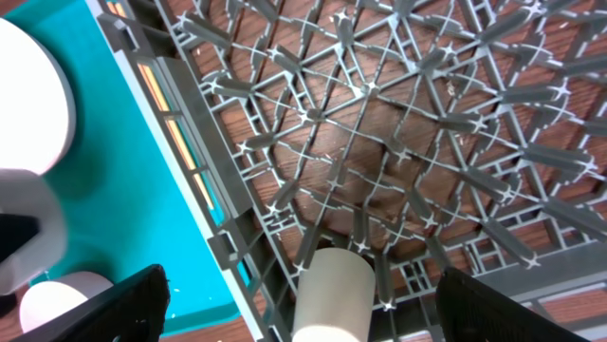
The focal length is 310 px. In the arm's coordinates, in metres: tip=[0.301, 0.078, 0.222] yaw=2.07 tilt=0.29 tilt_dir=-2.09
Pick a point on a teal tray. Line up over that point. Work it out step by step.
Teal tray: pixel (131, 226)
Spot straight below the gripper: (330, 180)
Error right in the picture ≈ -0.247 m
Error up in the picture ≈ -0.086 m
Picture right, in the arm's axes = (cos(yaw), sin(yaw)) = (cos(2.07), sin(2.07)) = (-0.479, 0.878)
Picture up, in the arm's axes = (-sin(yaw), cos(yaw)) = (-0.878, -0.479)
Move = error right × picture right + error up × picture up = -0.247 × (-0.479, 0.878) + (-0.086) × (-0.878, -0.479) = (0.194, -0.176) m
New position = tip + move = (0.301, 0.078) + (0.194, -0.176) = (0.495, -0.098) m
Length of the move = √(0.194² + (-0.176)²) = 0.262 m
Lined up before moving (within 0.02 m)? 0.262 ≥ 0.02, so no
